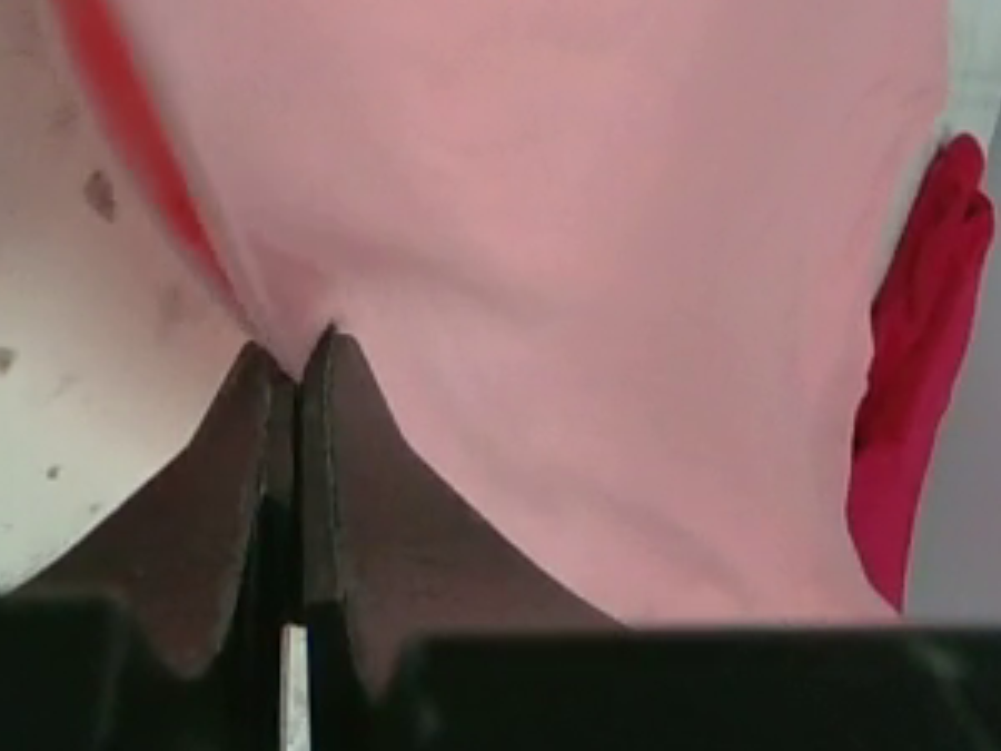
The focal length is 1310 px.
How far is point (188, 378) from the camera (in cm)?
26.0
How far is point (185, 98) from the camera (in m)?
0.242
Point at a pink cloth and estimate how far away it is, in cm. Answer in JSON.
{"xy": [935, 278], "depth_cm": 71.1}
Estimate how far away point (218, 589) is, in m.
0.078
